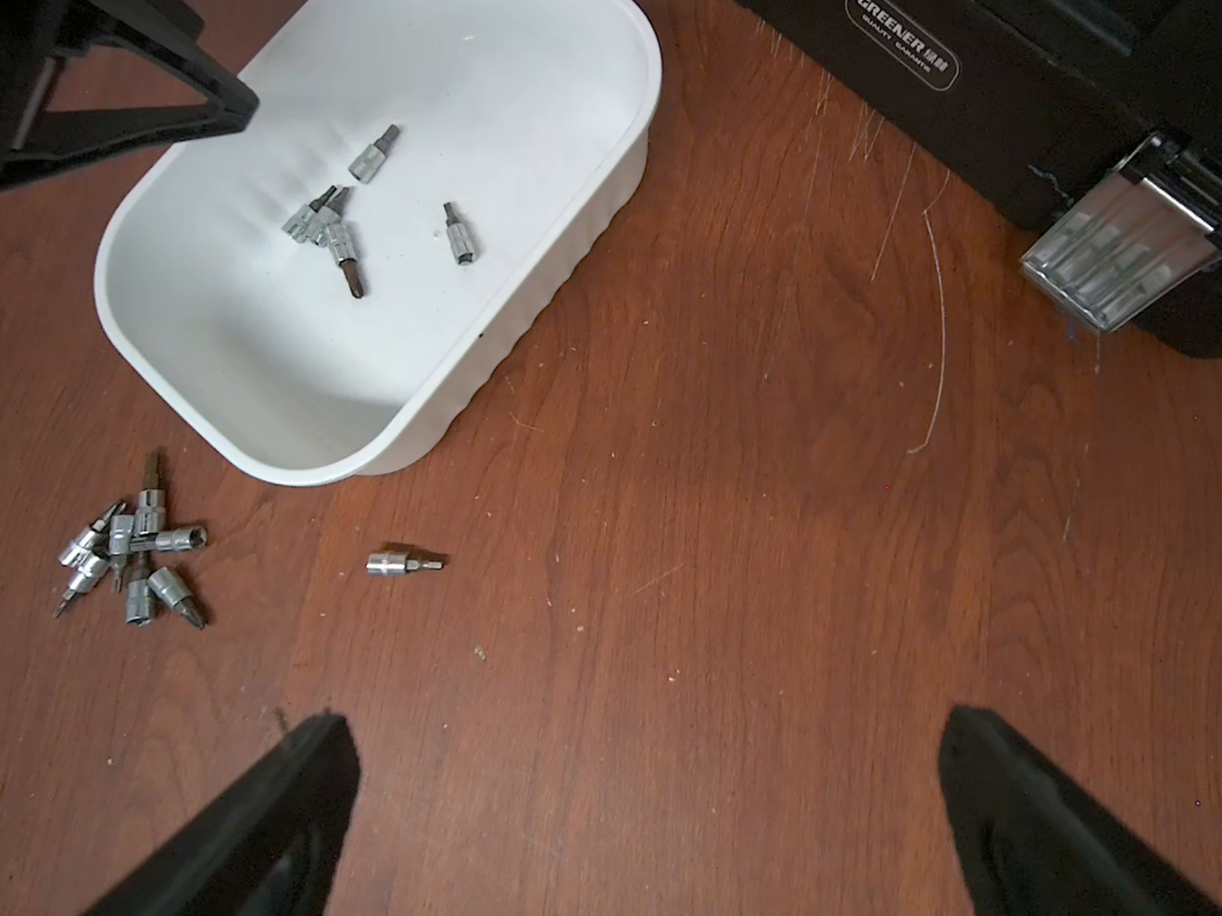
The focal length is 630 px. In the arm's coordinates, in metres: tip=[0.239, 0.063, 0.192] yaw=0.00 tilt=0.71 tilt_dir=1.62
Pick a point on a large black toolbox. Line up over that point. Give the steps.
Large black toolbox: pixel (1142, 43)
Where the gripper would land: (677, 634)
Error right in the image ≈ 0.147 m
Error up in the image ≈ 0.175 m
Image right, in the arm's axes = (cos(yaw), sin(yaw)) = (cos(0.00), sin(0.00)) = (1.000, 0.000)
Image up, in the arm's axes = (-sin(yaw), cos(yaw)) = (0.000, 1.000)
Move = error right × image right + error up × image up = 0.147 × (1.000, 0.000) + 0.175 × (0.000, 1.000) = (0.147, 0.175) m
Target = tip + move = (0.239, 0.063) + (0.147, 0.175) = (0.386, 0.238) m
Distance to move = √(0.147² + 0.175²) = 0.229 m
Lined up already (within 0.02 m)? 0.229 ≥ 0.02, so no
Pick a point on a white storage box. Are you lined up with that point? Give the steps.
White storage box: pixel (507, 311)
Where the gripper would land: (677, 634)
Error right in the image ≈ -0.069 m
Error up in the image ≈ 0.121 m
Image right, in the arm's axes = (cos(yaw), sin(yaw)) = (cos(0.00), sin(0.00)) = (1.000, 0.000)
Image up, in the arm's axes = (-sin(yaw), cos(yaw)) = (0.000, 1.000)
Move = error right × image right + error up × image up = -0.069 × (1.000, 0.000) + 0.121 × (0.000, 1.000) = (-0.069, 0.121) m
Target = tip + move = (0.239, 0.063) + (-0.069, 0.121) = (0.170, 0.184) m
Distance to move = √((-0.069)² + 0.121²) = 0.139 m
Lined up (within 0.02 m)? 0.139 ≥ 0.02, so no
